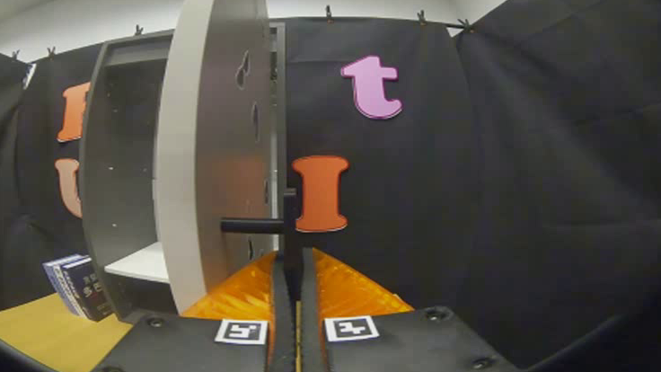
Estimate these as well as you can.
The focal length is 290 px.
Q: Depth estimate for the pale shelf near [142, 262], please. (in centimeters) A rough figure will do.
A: 58 centimeters
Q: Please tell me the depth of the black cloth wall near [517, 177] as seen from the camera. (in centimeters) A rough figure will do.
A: 89 centimeters
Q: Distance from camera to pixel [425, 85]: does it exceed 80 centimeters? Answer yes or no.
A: yes
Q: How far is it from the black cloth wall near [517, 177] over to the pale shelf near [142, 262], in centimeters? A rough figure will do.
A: 117 centimeters
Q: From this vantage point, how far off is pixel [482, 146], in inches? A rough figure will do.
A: 40 inches
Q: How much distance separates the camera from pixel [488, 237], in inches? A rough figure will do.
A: 39 inches
